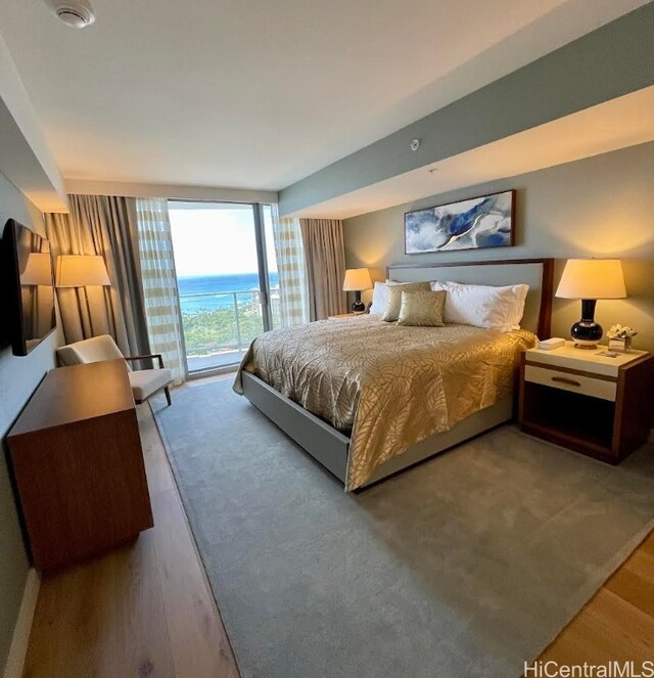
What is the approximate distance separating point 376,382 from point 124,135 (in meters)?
2.66

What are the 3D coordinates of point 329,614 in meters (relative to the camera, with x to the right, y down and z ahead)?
(0.01, 1.11, 1.43)

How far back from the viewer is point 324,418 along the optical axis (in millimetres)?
2436

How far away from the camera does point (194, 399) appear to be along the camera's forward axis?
398 centimetres

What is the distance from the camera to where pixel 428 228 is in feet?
13.2

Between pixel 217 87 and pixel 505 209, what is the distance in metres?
2.57

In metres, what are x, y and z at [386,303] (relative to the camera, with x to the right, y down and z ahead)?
(0.67, -0.40, 3.99)

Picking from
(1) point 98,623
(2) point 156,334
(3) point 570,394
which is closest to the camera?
(1) point 98,623

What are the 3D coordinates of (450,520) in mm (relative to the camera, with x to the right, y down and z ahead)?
(667, 979, 1916)

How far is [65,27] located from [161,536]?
247 cm

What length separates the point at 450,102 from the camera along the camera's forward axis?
2438 millimetres

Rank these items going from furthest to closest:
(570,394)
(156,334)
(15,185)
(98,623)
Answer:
1. (156,334)
2. (570,394)
3. (15,185)
4. (98,623)

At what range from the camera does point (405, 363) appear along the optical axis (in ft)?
7.53

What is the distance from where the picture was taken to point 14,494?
5.21ft

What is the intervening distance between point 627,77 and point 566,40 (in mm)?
379

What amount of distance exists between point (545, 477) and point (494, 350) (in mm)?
931

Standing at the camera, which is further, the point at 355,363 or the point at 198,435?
the point at 198,435

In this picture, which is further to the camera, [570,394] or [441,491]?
[570,394]

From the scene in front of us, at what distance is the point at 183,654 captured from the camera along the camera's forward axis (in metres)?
1.31

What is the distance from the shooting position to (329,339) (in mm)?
2975

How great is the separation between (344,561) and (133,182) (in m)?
4.34

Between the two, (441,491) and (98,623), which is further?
(441,491)

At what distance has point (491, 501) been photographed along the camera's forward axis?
204cm
